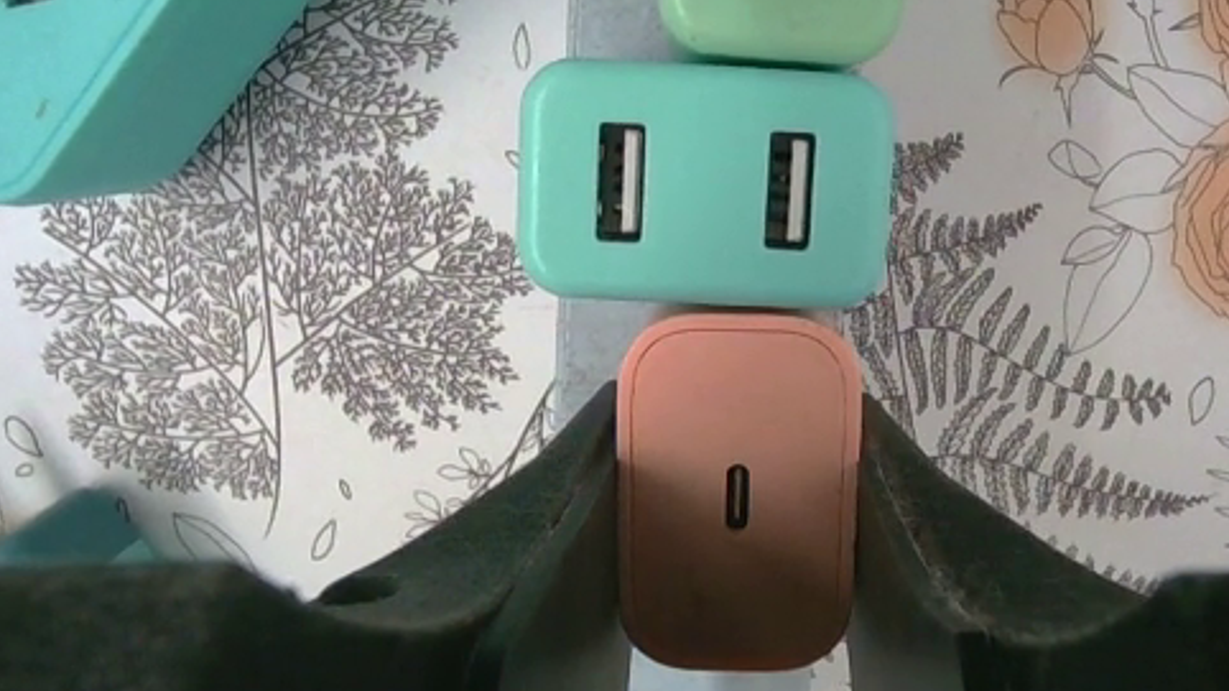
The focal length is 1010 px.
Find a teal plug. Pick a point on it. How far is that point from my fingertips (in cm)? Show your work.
Where the fingertips would meet: pixel (743, 410), depth ≈ 14.9 cm
Teal plug: pixel (717, 184), depth ≈ 10.6 cm
Ahead = object depth − fingertip depth = 10.6 − 14.9 = -4.3 cm
Right of the fingertips ≈ -0.2 cm
Down from the fingertips ≈ -2.9 cm
Total distance = √(ahead² + right² + down²) = √((-4.3)² + (-0.2)² + (-2.9)²) = 5.2 cm
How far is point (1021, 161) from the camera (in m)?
0.18
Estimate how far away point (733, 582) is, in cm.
11.5
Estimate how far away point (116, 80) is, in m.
0.14
